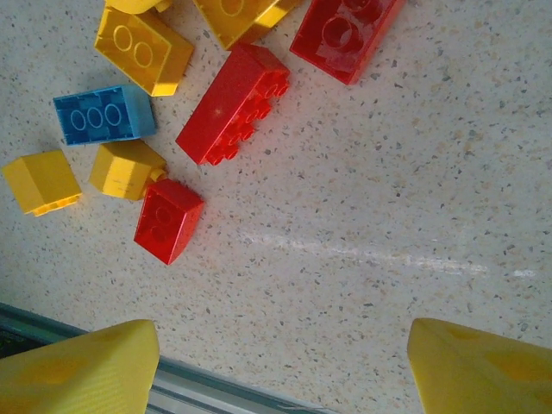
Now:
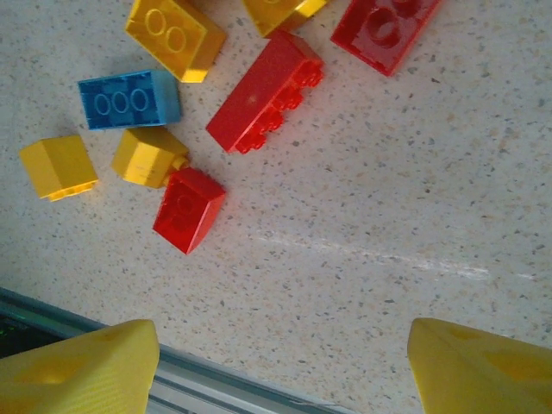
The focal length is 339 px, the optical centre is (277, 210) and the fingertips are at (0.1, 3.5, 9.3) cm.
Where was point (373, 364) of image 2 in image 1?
[356, 367]
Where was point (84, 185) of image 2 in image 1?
[67, 199]
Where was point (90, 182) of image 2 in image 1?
[73, 196]
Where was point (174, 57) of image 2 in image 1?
[143, 72]
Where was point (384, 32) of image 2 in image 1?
[344, 39]
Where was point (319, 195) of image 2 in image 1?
[294, 202]
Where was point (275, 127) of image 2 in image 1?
[245, 136]
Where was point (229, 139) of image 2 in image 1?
[199, 151]
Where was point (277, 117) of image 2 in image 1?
[247, 127]
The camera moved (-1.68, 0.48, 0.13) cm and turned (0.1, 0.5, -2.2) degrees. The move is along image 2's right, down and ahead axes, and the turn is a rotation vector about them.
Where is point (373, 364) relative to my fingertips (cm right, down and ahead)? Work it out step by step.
In image 1: (356, 367)
Lens distortion: small
Without the rotation = (356, 367) rotated by (-0.1, -0.5, 2.2) degrees = (347, 370)
Parallax in x = 347 - 373 = -26 px
Pixels from centre = 347 - 277 = 70 px
Depth = (focal length * move right - pixels from centre * move ahead) / parallax = (339 * (-1.68) - 70 * 0.13) / (-26) = (-569.52 - 9.1) / (-26) = -578.62 / (-26) = 22.3 cm
Right of the camera = (x - centre x) * depth / focal length = (373 - 277) * 22.3 / 339 = 6.3 cm
Down from the camera = (y - centre y) * depth / focal length = (364 - 210) * 22.3 / 339 = 10.1 cm
From the fingertips = (right, down, depth) - fingertips = (6.3, 10.1, 22.3) - (0.1, 3.5, 9.3) = (6.2, 6.6, 13.0) cm
Would the fingertips close on that exact spot? no
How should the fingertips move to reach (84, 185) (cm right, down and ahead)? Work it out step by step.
In image 1: (67, 199)
Lens distortion: small
Without the rotation = (67, 199) rotated by (-0.1, -0.5, 2.2) degrees = (63, 191)
Parallax in x = 63 - 84 = -21 px
Pixels from centre = 63 - 277 = -214 px
Depth = (focal length * move right - pixels from centre * move ahead) / parallax = (339 * (-1.68) - (-214) * 0.13) / (-21) = (-569.52 - (-27.82)) / (-21) = -541.7 / (-21) = 25.8 cm
Right of the camera: about -14.9 cm
Down from the camera: about -1.9 cm
From the fingertips = (right, down, depth) - fingertips = (-14.9, -1.9, 25.8) - (0.1, 3.5, 9.3) = (-15.0, -5.4, 16.5) cm
Would the fingertips close on that exact spot? no
